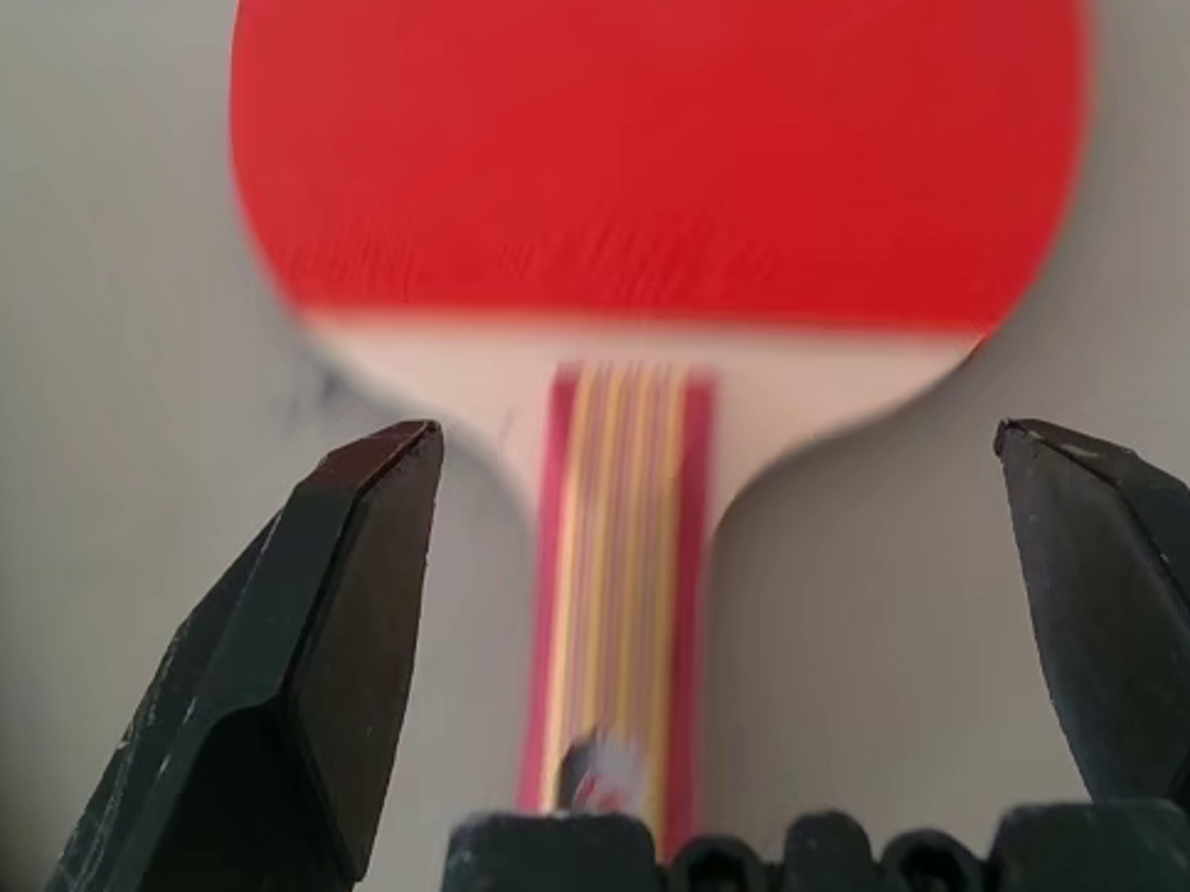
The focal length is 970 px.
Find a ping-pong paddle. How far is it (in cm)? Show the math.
Pixel: (659, 126)
Endpoints: (309, 328), (991, 328)
Size in pixels = 991 - 309 = 682 px
Actual size ≈ 10.5 cm
Distance = focal length · actual size / size in pixels = 970 · 10.5 / 682 = 14.9 cm
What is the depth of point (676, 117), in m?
0.15
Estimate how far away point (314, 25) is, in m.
0.16
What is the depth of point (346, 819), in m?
0.09
